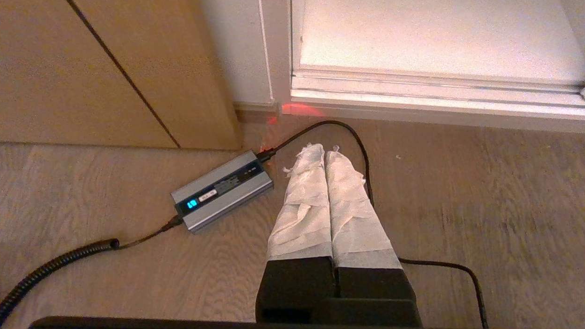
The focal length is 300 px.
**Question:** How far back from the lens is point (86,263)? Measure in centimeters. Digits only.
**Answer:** 68.7

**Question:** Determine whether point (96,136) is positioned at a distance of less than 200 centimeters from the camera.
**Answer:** yes

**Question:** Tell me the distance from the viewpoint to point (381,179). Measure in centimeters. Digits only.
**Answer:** 76.9

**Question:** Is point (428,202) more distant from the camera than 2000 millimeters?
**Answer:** no

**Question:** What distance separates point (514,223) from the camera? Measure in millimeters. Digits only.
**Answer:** 726

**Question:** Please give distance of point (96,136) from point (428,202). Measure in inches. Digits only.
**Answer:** 32.5

